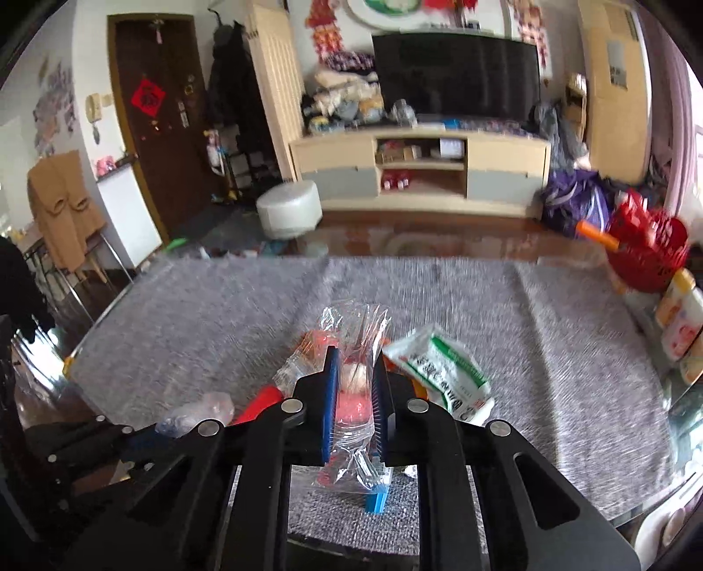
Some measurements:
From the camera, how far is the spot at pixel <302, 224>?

131.5 centimetres.

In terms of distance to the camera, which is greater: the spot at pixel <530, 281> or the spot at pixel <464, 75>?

The spot at pixel <464, 75>.

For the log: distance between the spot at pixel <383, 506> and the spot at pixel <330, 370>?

16.3 centimetres.

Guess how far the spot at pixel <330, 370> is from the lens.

10.1 centimetres.

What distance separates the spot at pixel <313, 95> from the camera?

145.8 centimetres.

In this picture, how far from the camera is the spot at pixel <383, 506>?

16.6 centimetres.

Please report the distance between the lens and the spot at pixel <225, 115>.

152.2 centimetres.

